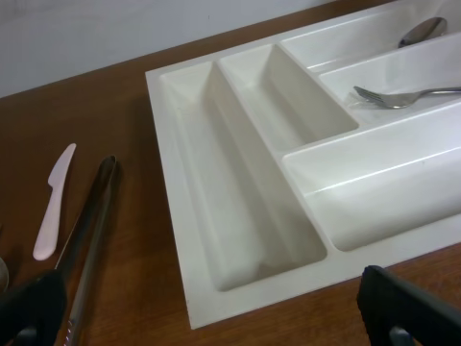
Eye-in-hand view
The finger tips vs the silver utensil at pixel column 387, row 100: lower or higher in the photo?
lower

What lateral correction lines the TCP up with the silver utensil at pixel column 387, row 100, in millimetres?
197 mm right

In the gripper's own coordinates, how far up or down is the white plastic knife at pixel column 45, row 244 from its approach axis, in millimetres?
116 mm down

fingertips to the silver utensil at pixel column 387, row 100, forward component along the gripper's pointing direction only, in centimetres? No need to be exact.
28 cm

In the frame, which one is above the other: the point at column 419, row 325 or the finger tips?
the finger tips

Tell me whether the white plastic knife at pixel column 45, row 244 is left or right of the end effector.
left

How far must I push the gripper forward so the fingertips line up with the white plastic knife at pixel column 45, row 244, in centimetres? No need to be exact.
16 cm

